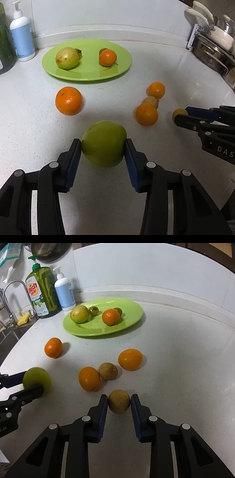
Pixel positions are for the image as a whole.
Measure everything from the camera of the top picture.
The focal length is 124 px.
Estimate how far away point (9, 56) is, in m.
0.248
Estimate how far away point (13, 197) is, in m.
0.042
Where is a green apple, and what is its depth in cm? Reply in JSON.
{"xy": [104, 143], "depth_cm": 10.1}
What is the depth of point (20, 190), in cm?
4.8
